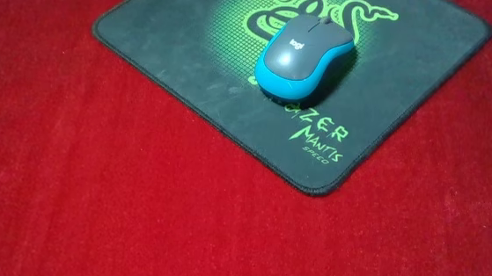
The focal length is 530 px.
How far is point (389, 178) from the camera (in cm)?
40.3
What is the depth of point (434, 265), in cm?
36.6
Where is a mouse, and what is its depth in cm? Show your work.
Location: (302, 52)
Edge pixels: (266, 93), (332, 22)
Apparent span = √((332 - 266)² + (93 - 22)²) = 97 px
Actual span ≈ 8.2 cm
Depth = focal length · actual span / apparent span = 530 · 8.2 / 97 = 44.8 cm
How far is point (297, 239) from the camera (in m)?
0.380
